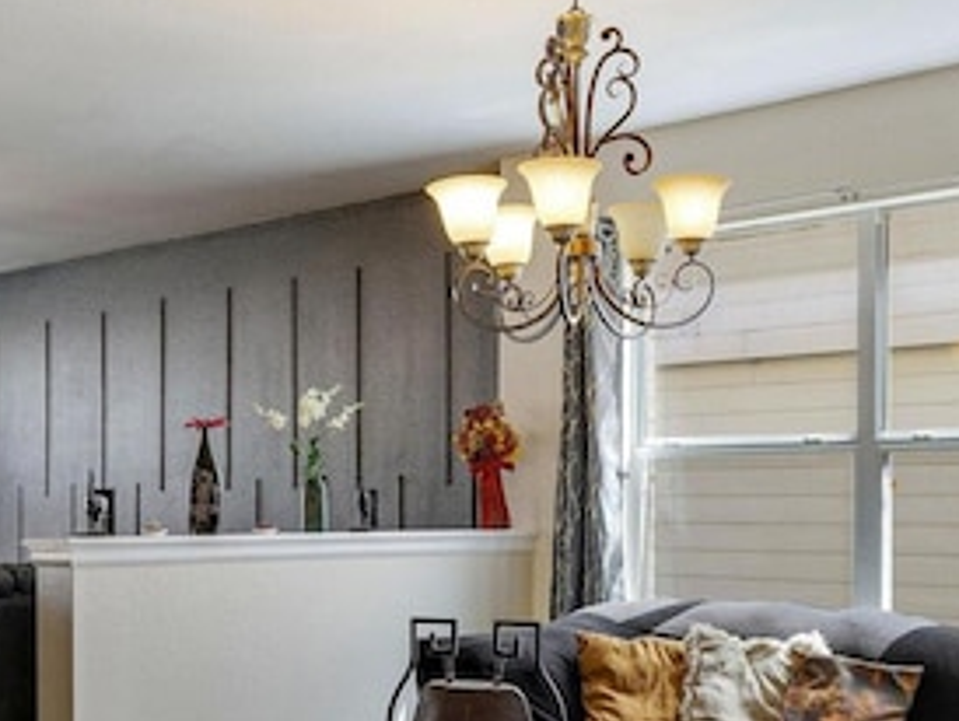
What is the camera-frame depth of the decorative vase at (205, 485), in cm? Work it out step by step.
Edge pixels: (207, 425), (204, 535)
Physical size across the line of sight ≈ 38.8 cm
Size in the image = √((207 - 204)² + (535 - 425)²) = 110 px
Focal length ≈ 1420 px
Depth = focal length × physical size / size in the image = 1420 × 38.8 / 110 = 500.9 cm
